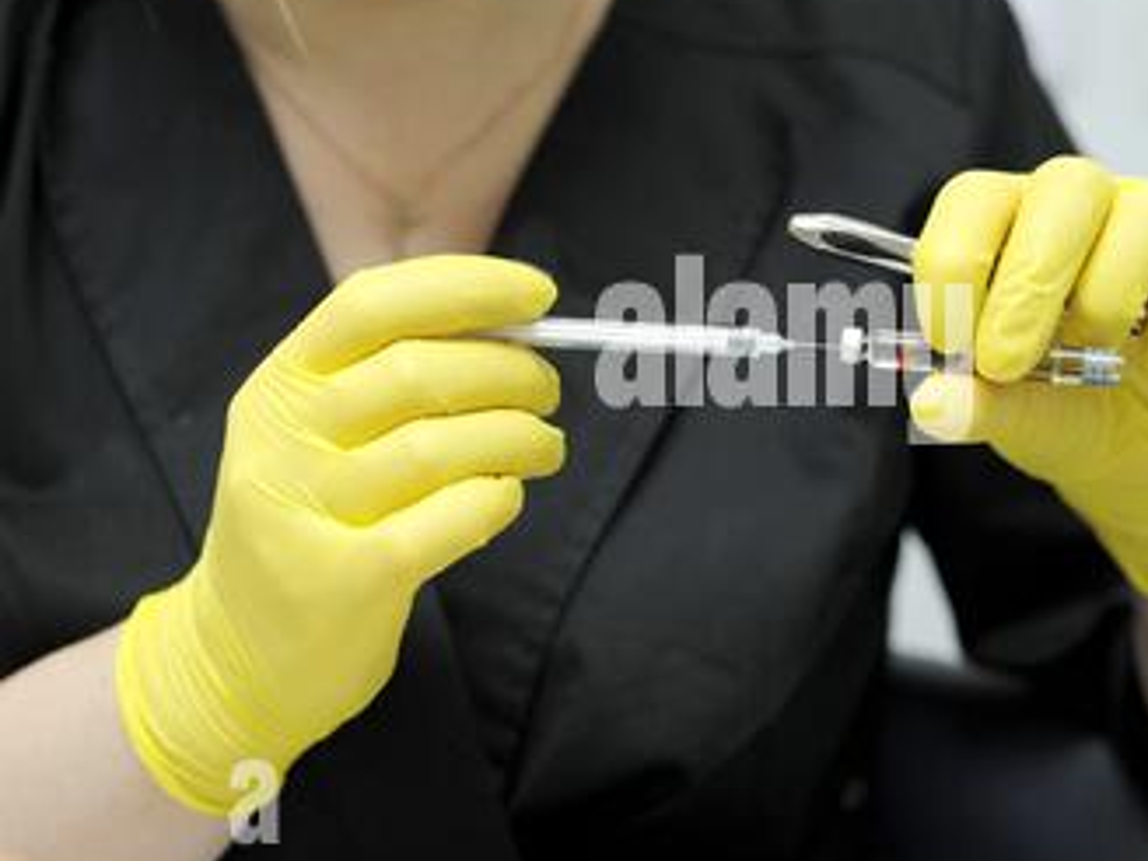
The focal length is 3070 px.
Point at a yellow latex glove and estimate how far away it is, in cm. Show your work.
Location: (341, 519)
Endpoints: (166, 785), (509, 267)
Size in pixels = √((509 − 166)² + (785 − 267)²) = 621 px
Actual size ≈ 15.5 cm
Depth = focal length × actual size ÷ size in pixels = 3070 × 15.5 ÷ 621 = 76.6 cm
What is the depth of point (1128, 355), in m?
0.793
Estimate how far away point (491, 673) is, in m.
0.843
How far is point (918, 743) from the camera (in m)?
0.977
